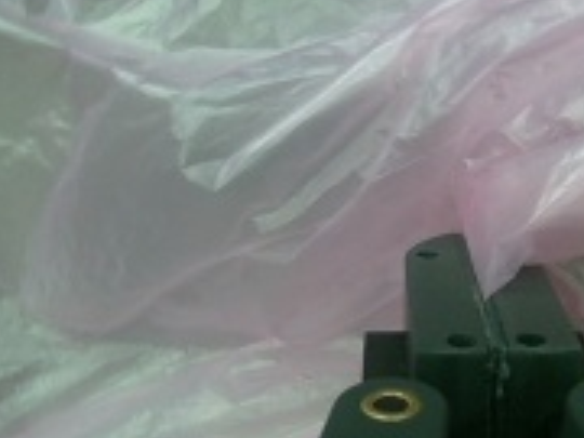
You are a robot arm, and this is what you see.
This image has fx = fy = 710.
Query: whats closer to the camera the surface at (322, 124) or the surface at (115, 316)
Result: The surface at (322, 124)
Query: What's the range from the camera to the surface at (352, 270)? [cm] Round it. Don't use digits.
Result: Eighteen centimetres
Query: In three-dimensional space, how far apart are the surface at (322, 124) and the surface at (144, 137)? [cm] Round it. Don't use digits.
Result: Five centimetres
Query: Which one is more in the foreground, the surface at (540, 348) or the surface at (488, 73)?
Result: The surface at (540, 348)
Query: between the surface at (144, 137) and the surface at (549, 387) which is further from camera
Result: The surface at (144, 137)
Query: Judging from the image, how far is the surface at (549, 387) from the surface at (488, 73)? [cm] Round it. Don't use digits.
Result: Nine centimetres
